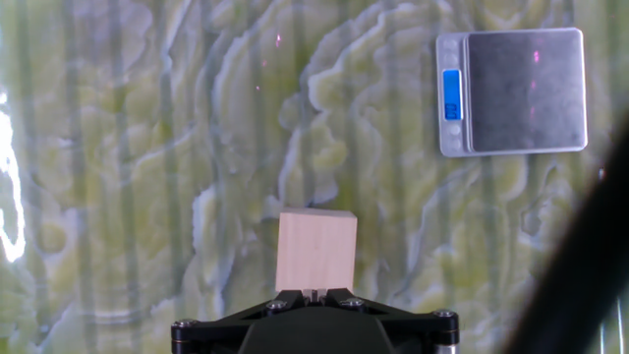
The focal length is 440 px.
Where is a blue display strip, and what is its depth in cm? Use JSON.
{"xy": [451, 94], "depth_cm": 38.5}
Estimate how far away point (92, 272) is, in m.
0.394
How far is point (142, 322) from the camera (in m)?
0.396
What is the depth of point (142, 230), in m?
0.394
